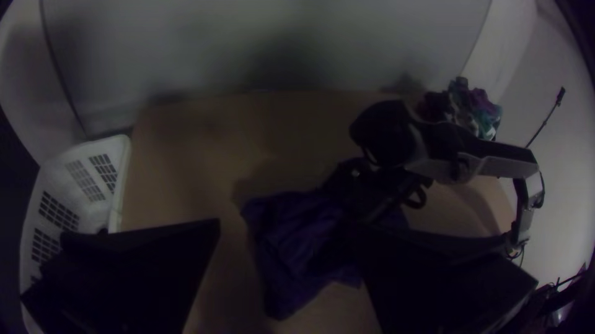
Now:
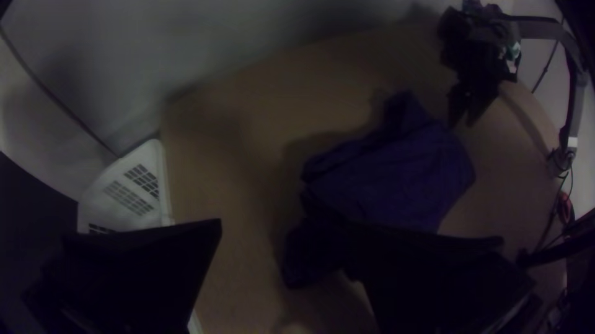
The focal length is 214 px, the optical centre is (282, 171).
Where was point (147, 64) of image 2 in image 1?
[144, 60]
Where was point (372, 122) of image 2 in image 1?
[324, 180]
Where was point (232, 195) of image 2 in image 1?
[178, 211]
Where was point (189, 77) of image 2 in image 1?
[175, 87]
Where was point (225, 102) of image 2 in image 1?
[198, 124]
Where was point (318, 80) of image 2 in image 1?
[287, 128]
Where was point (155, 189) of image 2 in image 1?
[112, 182]
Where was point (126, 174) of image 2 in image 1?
[90, 158]
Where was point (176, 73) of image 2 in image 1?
[166, 79]
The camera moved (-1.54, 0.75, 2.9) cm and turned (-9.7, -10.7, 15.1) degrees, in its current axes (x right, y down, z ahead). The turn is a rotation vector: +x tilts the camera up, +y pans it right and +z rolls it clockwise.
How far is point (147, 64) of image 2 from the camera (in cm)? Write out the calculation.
Match in image 1: (144, 60)
Lens distortion: too large to triangulate
Estimated depth ≈ 50.8 cm
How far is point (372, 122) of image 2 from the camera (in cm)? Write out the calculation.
Match in image 1: (324, 180)
Lens distortion: too large to triangulate
Estimated depth ≈ 37.5 cm
